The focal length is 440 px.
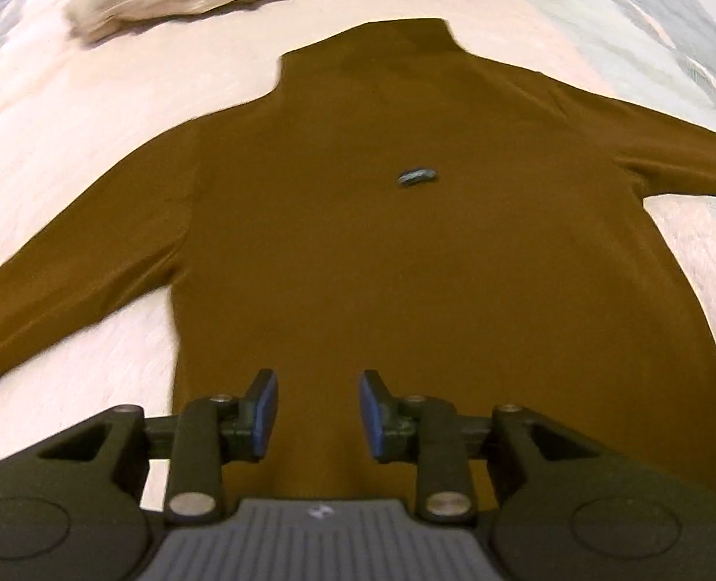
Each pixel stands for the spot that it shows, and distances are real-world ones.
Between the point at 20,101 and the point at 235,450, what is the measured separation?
2.001 feet

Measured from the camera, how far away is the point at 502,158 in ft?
1.133

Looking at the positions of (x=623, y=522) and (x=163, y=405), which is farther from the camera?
(x=163, y=405)

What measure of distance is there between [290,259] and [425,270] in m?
0.093

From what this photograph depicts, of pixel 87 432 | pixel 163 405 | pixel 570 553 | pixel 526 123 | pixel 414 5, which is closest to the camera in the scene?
pixel 570 553

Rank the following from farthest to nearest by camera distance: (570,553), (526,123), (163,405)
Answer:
(526,123), (163,405), (570,553)

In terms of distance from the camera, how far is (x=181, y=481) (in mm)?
66

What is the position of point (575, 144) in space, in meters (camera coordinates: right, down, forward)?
(0.202, -0.132, 0.352)

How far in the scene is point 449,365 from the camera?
25.9cm

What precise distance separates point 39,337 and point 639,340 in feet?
1.434

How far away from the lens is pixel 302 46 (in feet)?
1.414

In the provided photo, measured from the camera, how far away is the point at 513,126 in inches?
14.26

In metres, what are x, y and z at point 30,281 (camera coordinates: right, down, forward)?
(-0.271, -0.006, 0.290)

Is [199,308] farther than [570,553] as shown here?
Yes

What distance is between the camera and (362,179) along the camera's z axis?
0.336 metres

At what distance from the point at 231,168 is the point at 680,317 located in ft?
1.240

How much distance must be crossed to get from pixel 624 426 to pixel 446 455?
0.225m

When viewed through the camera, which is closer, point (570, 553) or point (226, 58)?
point (570, 553)

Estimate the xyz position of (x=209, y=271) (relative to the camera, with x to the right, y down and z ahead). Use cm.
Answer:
(-10.2, -1.3, 29.1)

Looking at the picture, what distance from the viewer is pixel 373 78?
386mm

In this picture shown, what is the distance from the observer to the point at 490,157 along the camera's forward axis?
34.5 centimetres

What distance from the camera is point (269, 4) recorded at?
48.0 centimetres

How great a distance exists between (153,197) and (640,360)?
38.8cm
